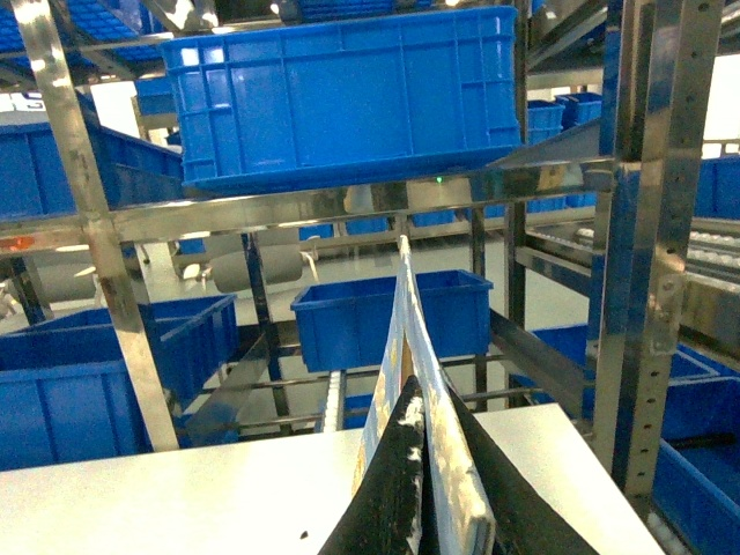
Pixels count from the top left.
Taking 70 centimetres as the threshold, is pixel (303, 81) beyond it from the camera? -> no
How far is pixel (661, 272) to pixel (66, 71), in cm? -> About 78.3 centimetres.
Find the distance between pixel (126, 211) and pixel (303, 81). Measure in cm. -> That's roughly 25.9 centimetres.
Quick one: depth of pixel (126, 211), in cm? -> 55.2 centimetres, roughly.
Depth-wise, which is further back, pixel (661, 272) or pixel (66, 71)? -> It's pixel (661, 272).
